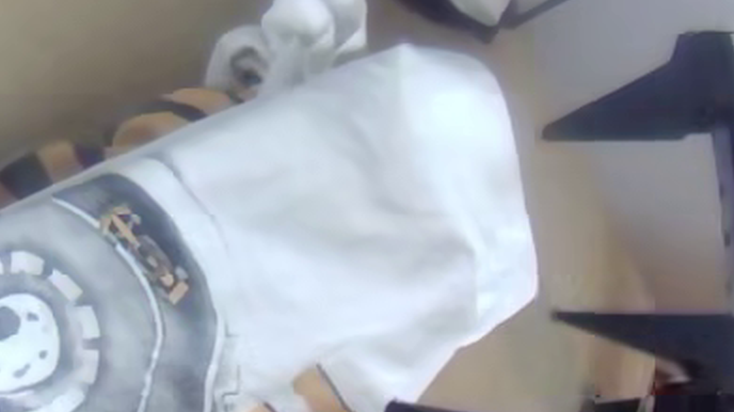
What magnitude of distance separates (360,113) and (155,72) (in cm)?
11.1

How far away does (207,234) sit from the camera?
232 mm

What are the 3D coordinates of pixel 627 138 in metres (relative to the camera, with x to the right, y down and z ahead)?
(0.125, -0.032, 0.289)

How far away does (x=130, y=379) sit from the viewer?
0.661ft

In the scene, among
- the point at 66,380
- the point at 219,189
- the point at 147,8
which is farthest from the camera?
the point at 147,8

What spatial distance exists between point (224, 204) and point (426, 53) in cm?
14.1

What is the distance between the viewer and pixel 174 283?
0.22 metres

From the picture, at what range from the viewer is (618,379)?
0.60 m

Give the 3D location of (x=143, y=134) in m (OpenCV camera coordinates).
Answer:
(-0.092, -0.031, 0.260)

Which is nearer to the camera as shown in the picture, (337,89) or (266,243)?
(266,243)

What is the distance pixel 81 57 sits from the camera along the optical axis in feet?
0.94

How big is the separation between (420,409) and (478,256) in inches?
9.48

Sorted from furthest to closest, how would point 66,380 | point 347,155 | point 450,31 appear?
point 450,31 > point 347,155 > point 66,380

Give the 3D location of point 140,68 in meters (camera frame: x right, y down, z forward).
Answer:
(-0.112, -0.071, 0.310)

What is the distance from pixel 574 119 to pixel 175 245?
177mm

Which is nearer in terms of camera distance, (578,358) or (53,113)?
(53,113)

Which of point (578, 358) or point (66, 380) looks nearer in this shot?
point (66, 380)

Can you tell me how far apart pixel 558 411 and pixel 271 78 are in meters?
0.36

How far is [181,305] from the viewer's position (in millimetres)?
219

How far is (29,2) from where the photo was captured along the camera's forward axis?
27.5 cm

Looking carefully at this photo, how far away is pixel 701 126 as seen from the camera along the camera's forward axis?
0.27 m

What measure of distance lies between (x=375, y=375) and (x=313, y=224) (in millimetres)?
73

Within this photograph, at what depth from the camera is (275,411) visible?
0.791 feet
